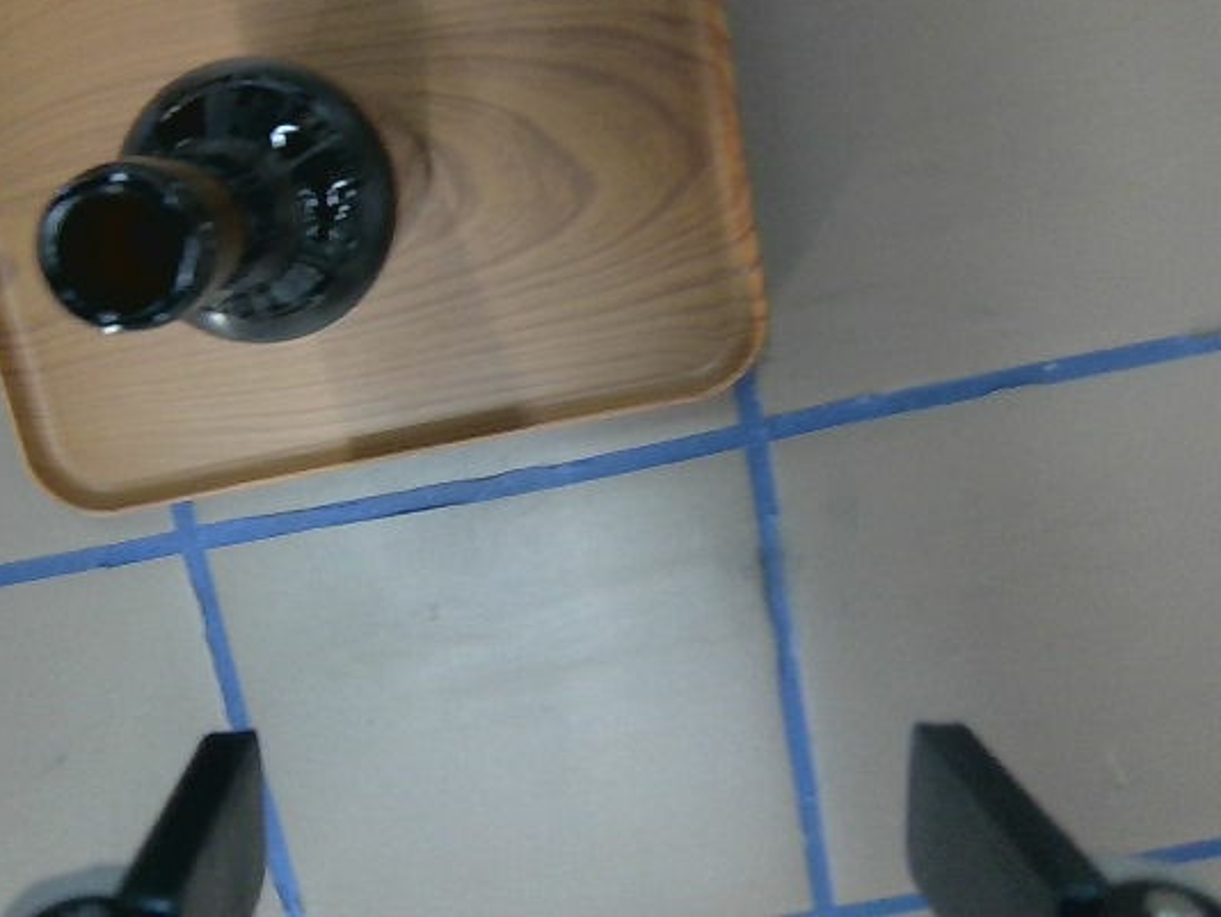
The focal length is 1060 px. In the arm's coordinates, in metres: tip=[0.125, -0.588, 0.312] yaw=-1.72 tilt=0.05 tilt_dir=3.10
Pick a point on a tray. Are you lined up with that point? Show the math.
Tray: pixel (559, 94)
Where the gripper would land: (521, 400)
Gap right in the picture ≈ 0.015 m
Gap up in the picture ≈ 0.124 m
Picture right, in the arm's axes = (cos(yaw), sin(yaw)) = (cos(-1.72), sin(-1.72)) = (-0.149, -0.989)
Picture up, in the arm's axes = (-sin(yaw), cos(yaw)) = (0.989, -0.149)
Move = gap right × picture right + gap up × picture up = 0.015 × (-0.149, -0.989) + 0.124 × (0.989, -0.149) = (0.120, -0.033) m
Goal = tip + move = (0.125, -0.588) + (0.120, -0.033) = (0.245, -0.621) m
Length of the move = √(0.120² + (-0.033)²) = 0.124 m
Lined up (within 0.02 m)? 0.124 ≥ 0.02, so no
